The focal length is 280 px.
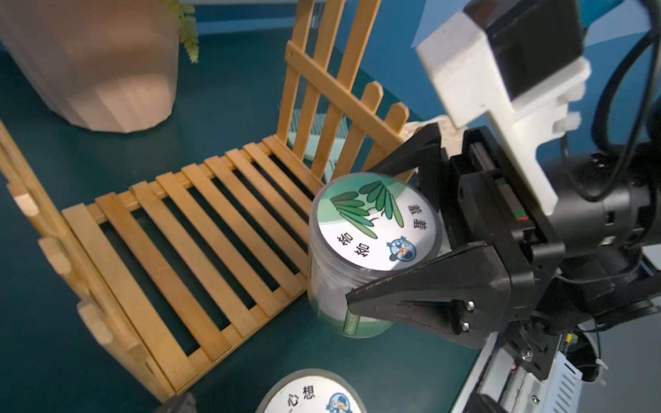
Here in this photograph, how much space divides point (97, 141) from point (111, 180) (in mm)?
60

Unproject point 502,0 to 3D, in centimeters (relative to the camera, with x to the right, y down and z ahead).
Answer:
(6.1, -6.8, 11.0)

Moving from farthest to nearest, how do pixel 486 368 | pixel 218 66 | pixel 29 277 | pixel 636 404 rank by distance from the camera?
pixel 218 66
pixel 636 404
pixel 486 368
pixel 29 277

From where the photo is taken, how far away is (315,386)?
0.623 ft

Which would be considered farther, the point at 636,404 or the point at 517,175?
the point at 636,404

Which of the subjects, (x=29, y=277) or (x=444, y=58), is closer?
(x=444, y=58)

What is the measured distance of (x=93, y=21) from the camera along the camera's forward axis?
0.278m

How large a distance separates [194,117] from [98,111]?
0.117 m

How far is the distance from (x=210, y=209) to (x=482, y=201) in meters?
0.296

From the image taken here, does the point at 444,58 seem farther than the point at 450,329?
No

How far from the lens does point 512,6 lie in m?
0.103

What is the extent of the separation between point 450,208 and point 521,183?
0.188 ft

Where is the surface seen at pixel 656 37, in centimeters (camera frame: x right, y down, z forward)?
(12.1, -5.8, 11.4)

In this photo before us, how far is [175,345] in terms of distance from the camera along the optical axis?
233 mm

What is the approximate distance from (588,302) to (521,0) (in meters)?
0.357

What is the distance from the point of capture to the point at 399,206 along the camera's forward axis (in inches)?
7.25

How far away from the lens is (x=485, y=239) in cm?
14.1

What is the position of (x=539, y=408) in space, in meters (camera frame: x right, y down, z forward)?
(0.248, 0.223, 0.313)

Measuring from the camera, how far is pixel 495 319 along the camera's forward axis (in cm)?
13.8

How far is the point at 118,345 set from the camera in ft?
0.384

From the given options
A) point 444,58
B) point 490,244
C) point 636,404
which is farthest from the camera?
point 636,404

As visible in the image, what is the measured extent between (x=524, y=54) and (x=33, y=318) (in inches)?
14.59

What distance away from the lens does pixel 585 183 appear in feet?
0.492
